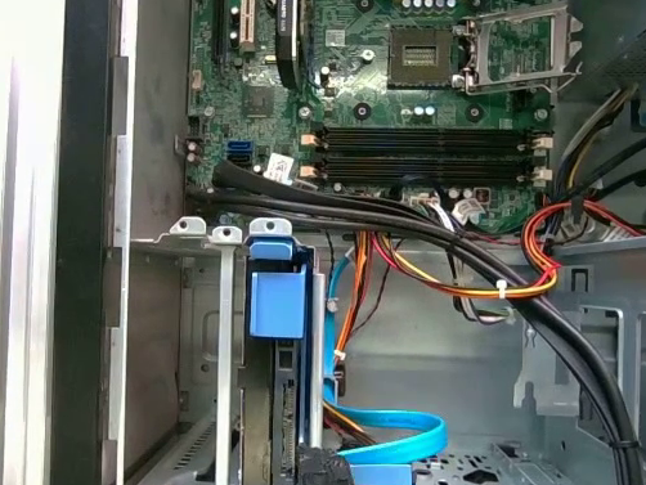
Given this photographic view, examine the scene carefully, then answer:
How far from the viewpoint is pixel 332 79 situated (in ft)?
1.177

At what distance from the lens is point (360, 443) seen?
0.793 feet

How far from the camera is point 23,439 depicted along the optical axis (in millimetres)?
359

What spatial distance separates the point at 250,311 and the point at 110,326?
5.6 centimetres

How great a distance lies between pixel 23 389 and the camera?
0.362 meters

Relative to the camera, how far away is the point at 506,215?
35.1cm

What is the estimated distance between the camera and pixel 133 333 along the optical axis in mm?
266

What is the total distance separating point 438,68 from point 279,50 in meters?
0.122

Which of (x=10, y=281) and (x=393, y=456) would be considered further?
(x=10, y=281)

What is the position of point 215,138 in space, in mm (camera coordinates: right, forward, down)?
(-75, 356, -72)

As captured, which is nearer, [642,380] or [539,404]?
[642,380]

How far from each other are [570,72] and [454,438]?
9.91 inches

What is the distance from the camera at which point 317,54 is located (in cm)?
36.0

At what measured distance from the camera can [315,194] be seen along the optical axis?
0.280m

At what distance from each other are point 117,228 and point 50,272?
0.685 ft

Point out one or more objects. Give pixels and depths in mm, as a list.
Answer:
- disk (269,439): 207 mm
- drive cage (158,346): 310 mm
- motherboard (422,128): 351 mm

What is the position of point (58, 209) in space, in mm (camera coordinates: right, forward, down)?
(-104, 194, -13)
